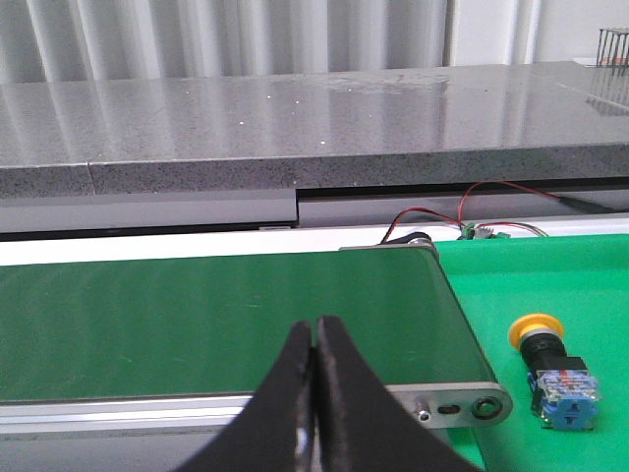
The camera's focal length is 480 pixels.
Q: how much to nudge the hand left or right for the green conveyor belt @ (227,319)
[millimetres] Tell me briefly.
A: Best guess: 59mm to the left.
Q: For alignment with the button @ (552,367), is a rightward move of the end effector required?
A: Yes.
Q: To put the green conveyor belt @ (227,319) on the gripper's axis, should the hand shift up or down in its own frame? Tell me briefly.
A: Move the gripper down.
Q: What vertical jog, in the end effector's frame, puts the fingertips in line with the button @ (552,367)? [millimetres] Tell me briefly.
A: Move the gripper 128mm down.
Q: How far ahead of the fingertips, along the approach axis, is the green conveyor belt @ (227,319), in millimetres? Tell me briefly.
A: 177mm forward.
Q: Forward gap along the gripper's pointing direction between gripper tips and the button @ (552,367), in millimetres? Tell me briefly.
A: 170mm ahead.
